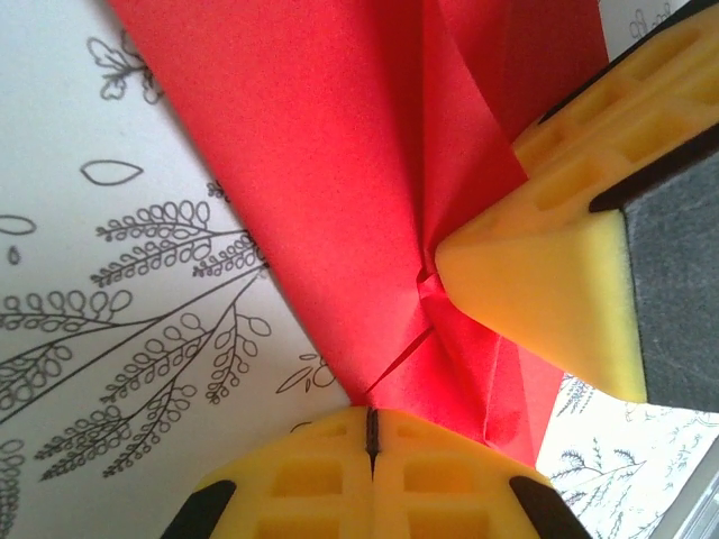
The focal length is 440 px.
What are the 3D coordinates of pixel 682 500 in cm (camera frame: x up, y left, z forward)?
(-12.7, -17.7, 24.0)

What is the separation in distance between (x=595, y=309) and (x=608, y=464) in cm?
14.7

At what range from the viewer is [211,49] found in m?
0.06

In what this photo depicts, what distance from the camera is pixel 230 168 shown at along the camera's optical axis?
0.07 metres

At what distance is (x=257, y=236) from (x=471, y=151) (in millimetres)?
41

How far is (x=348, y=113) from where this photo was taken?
7.3 cm

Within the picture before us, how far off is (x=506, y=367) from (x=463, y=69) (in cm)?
6.9

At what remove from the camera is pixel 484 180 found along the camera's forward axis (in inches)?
3.22

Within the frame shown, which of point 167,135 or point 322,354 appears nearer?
point 167,135

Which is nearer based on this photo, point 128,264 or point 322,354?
point 128,264

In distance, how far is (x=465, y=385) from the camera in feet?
0.33

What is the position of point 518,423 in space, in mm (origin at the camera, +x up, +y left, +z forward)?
(-40, -41, 114)

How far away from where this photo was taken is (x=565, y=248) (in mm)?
59

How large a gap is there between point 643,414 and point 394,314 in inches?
5.97

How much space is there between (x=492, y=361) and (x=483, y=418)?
16 mm

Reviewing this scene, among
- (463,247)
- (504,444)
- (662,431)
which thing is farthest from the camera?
(662,431)

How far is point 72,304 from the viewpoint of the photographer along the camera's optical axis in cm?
6.0

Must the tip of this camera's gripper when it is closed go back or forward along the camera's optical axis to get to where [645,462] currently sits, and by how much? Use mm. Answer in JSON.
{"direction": "forward", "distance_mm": 101}

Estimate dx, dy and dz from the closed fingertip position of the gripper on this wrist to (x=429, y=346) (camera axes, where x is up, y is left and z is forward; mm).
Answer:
(18, -13, 1)

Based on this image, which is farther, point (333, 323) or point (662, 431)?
point (662, 431)

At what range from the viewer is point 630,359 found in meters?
0.06

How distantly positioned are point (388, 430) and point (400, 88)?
2.40 inches

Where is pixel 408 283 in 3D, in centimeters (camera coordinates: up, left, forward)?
(-0.3, -0.9, 8.8)

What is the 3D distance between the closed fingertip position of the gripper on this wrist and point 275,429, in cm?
2.2

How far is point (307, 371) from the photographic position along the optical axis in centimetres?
8.4

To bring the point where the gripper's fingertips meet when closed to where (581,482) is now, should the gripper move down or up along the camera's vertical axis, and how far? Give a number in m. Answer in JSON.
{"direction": "down", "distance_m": 0.046}

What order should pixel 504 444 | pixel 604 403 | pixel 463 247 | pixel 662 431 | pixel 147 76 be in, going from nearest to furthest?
pixel 147 76 < pixel 463 247 < pixel 504 444 < pixel 604 403 < pixel 662 431
